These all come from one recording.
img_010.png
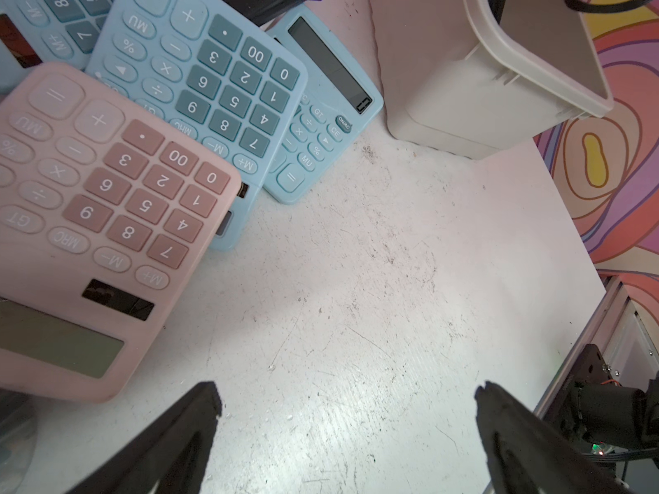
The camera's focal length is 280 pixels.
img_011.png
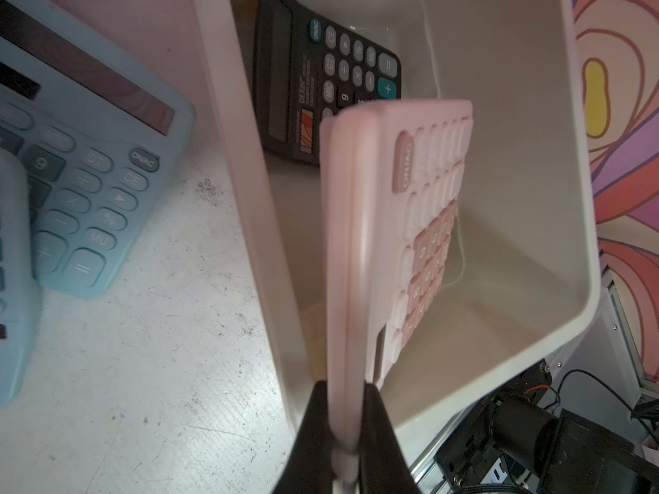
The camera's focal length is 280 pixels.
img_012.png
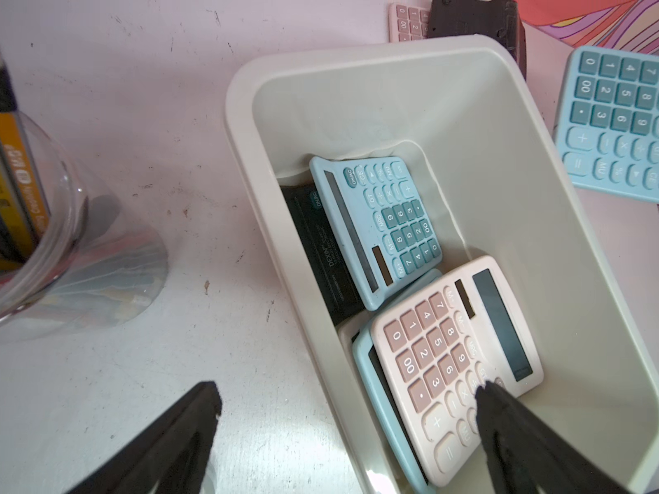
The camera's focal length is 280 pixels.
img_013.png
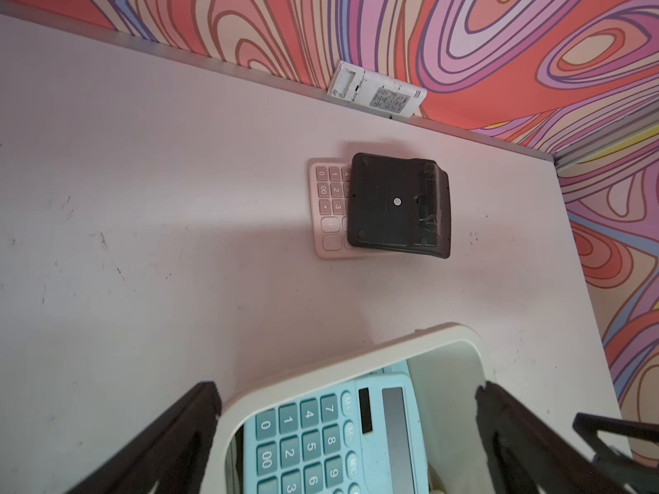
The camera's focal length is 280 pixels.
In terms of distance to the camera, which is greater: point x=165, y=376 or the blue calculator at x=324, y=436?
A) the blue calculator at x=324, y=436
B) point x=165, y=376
B
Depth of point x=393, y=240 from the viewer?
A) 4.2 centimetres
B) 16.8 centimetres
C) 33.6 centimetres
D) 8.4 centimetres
C
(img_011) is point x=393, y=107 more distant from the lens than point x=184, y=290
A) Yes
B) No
B
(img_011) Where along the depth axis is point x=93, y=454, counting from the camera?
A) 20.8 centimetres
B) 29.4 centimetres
A
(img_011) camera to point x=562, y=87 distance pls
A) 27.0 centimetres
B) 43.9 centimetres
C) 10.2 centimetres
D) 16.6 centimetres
D
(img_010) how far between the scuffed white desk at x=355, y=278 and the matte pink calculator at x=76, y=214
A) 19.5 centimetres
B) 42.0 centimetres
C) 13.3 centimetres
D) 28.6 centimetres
A
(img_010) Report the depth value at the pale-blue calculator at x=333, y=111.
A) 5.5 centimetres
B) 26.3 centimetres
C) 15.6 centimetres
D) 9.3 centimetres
B
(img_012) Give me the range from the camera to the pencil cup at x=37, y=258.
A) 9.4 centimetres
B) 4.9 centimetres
A
